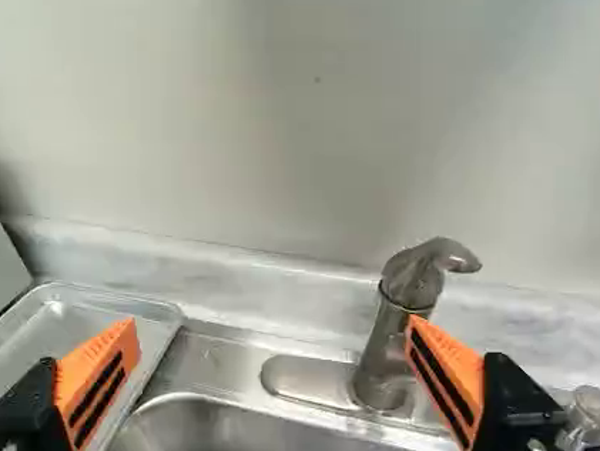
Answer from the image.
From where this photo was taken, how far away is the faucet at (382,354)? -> The depth is 12.1in.
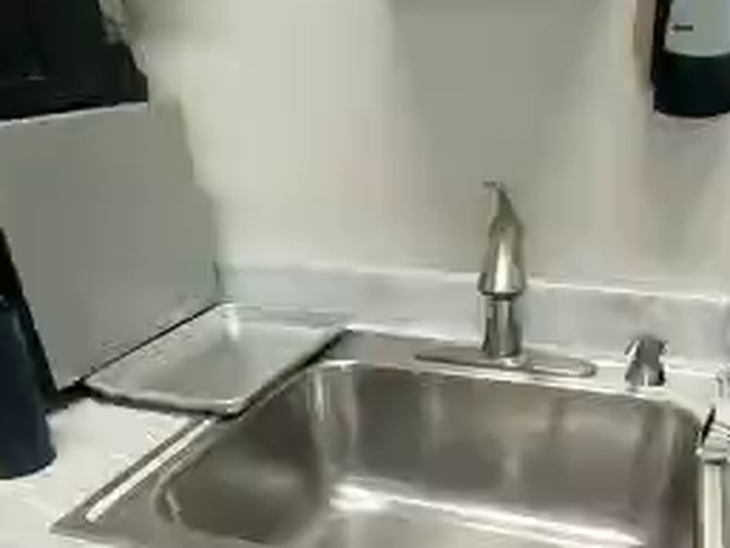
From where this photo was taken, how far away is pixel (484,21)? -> The depth is 35.6in.
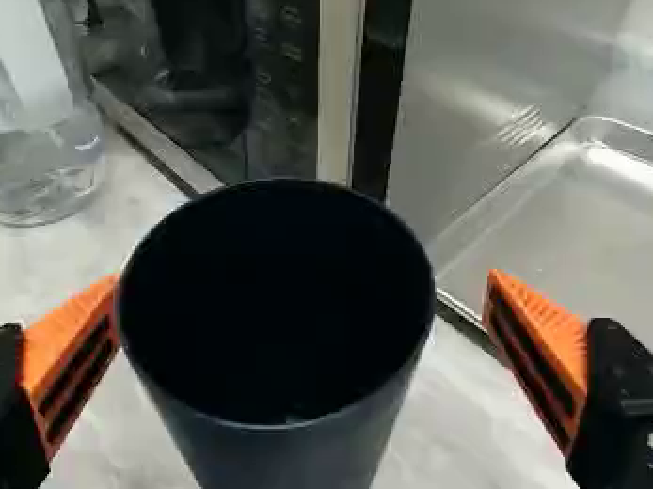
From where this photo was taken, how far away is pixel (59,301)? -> The depth is 12.4in.
